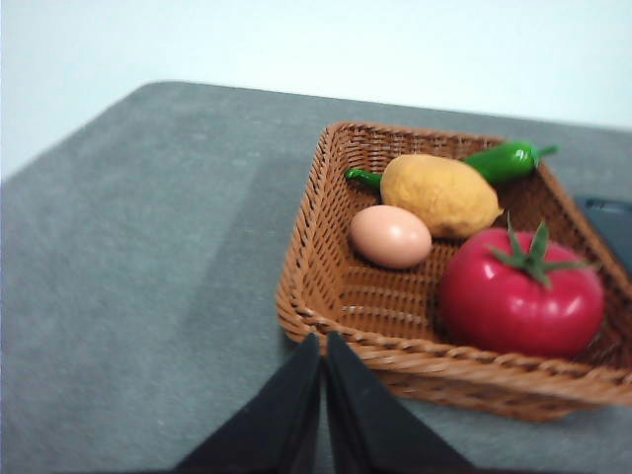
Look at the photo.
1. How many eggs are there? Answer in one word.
one
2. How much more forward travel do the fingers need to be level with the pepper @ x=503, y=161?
27.2 cm
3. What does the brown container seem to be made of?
woven wicker
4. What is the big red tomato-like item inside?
a brown basket
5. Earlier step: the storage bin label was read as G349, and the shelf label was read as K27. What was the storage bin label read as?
G349
